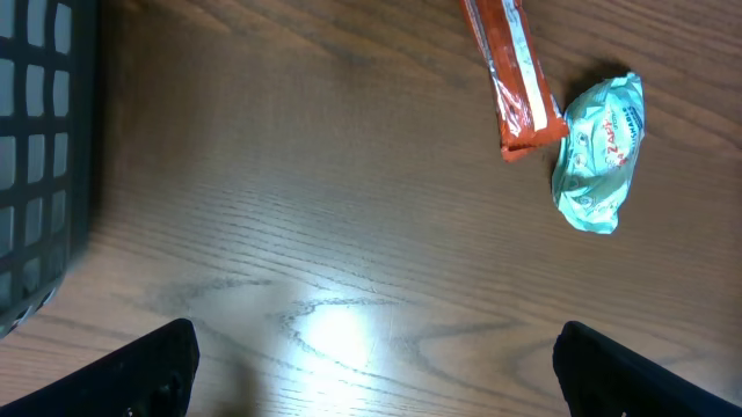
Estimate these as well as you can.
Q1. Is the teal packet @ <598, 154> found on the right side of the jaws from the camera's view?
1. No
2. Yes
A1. 2

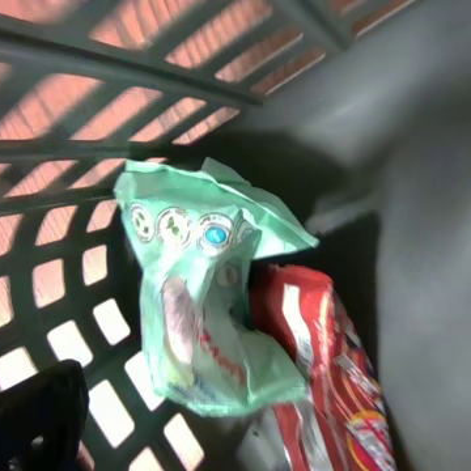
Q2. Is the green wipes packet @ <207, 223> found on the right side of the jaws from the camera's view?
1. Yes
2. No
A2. 2

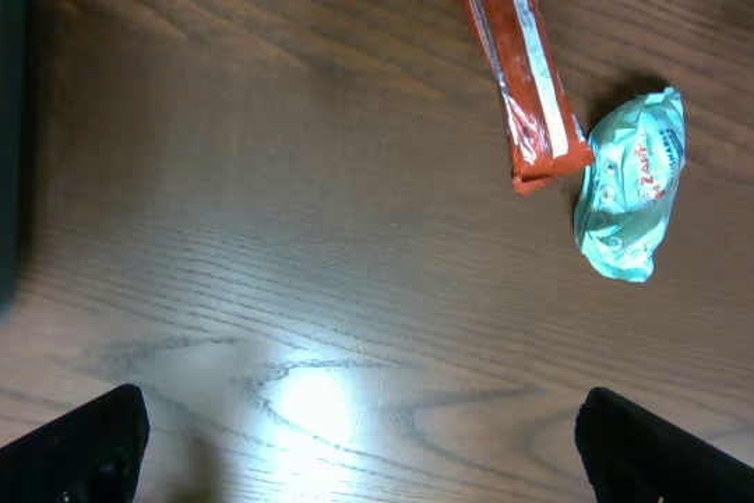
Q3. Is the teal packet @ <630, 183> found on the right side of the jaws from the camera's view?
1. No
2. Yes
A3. 2

